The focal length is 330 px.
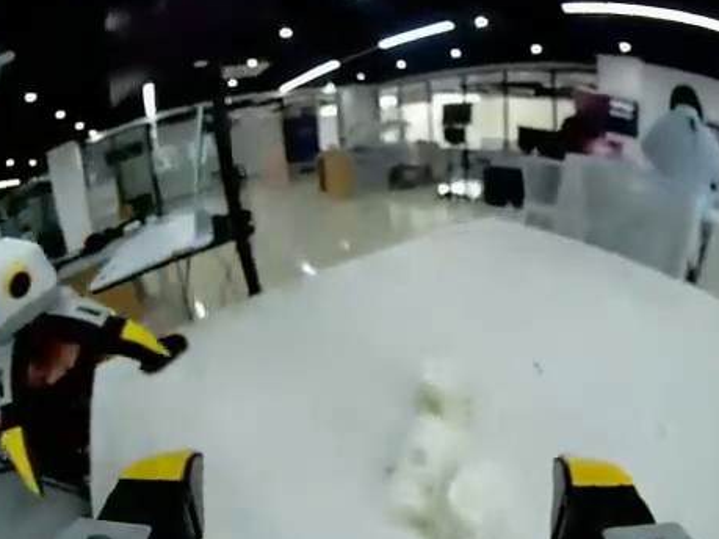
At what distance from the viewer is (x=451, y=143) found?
14.950ft

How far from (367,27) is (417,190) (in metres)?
2.79

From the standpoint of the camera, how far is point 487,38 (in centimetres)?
397.6

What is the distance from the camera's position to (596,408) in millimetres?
303

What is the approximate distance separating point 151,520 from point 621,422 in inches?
17.34

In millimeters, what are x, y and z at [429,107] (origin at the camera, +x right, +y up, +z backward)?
(1147, 2790, -5101)

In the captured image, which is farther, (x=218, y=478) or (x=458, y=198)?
(x=458, y=198)

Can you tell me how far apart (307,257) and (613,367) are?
3.09 meters

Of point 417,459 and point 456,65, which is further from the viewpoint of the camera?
point 456,65

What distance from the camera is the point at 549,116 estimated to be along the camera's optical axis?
4277 mm

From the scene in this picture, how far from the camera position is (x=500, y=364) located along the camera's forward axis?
40.8 centimetres

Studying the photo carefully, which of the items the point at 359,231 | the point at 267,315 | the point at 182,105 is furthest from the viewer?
the point at 182,105

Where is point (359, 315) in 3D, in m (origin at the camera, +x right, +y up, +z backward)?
(0.000, -0.078, -0.559)

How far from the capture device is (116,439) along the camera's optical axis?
1.052 feet

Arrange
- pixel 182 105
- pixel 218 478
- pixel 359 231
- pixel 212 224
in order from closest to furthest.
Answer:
pixel 218 478
pixel 212 224
pixel 359 231
pixel 182 105

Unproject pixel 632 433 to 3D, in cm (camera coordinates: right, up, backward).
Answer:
(31.8, -17.9, -25.3)

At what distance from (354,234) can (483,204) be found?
202.3 cm

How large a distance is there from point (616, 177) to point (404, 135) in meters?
4.95

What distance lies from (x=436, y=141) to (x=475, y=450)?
5.47 m

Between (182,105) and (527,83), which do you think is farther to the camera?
(182,105)

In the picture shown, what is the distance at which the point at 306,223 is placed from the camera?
14.548ft

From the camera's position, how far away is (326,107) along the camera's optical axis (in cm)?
537.9

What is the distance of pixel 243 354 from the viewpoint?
487mm
